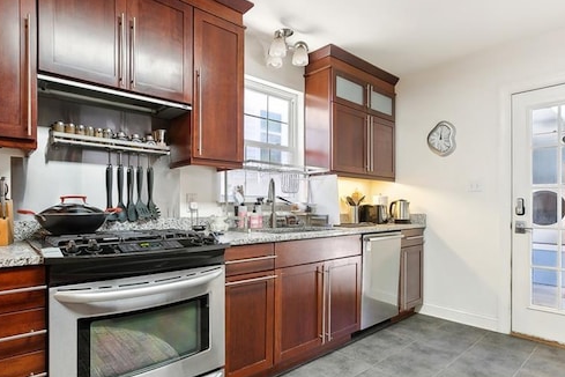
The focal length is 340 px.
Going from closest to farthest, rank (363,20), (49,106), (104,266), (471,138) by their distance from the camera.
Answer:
1. (104,266)
2. (49,106)
3. (363,20)
4. (471,138)

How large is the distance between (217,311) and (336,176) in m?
1.78

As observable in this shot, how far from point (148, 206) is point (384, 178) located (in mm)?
2475

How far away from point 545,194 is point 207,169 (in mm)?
2822

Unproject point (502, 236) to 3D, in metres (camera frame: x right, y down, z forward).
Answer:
(1.98, 0.44, 3.04)

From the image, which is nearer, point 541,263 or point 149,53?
point 149,53

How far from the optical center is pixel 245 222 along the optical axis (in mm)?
2596

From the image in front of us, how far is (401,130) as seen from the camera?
3831mm

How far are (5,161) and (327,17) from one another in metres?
2.32

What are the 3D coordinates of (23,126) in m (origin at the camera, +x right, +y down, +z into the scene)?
(-1.24, -0.29, 1.62)

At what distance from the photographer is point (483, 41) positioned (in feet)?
10.1

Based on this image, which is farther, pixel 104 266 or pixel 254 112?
pixel 254 112

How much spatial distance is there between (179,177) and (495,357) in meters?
2.67

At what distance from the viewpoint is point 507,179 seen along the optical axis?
3.05 meters

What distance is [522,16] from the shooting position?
268cm

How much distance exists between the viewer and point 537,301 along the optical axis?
286 centimetres

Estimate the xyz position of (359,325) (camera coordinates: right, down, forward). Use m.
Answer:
(0.63, 1.13, 2.71)

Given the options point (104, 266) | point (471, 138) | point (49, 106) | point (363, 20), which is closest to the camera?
point (104, 266)

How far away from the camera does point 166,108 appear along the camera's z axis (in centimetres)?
219

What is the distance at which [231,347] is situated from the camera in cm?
188

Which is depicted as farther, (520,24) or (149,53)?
(520,24)

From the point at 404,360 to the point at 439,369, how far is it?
0.23 metres

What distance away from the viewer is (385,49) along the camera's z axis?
3197mm
